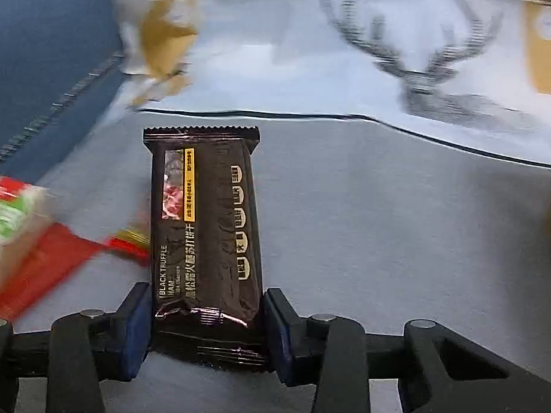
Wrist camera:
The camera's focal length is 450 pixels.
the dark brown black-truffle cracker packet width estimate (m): 0.035
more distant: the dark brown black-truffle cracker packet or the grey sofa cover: grey sofa cover
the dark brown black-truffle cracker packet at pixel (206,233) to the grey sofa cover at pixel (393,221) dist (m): 0.123
